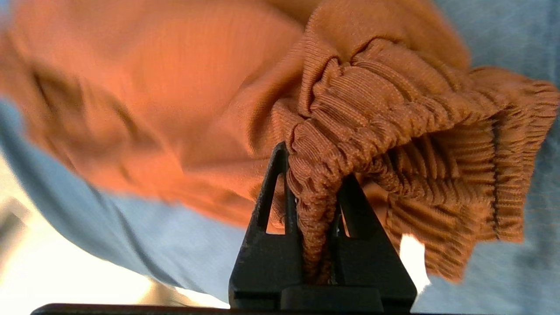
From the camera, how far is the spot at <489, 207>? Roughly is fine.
The spot at <489, 207> sits about 13 centimeters away.
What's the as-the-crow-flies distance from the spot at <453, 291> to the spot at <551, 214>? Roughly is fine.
~8 centimeters
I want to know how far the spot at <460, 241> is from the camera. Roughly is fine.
Around 13 centimeters.
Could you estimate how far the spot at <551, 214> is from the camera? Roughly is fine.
I'd say 14 centimeters.
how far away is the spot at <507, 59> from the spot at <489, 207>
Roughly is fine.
It's about 7 centimeters.
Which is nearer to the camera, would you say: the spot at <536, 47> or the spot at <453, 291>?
It's the spot at <536, 47>.
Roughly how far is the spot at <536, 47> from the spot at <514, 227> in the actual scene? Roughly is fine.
About 8 centimeters.
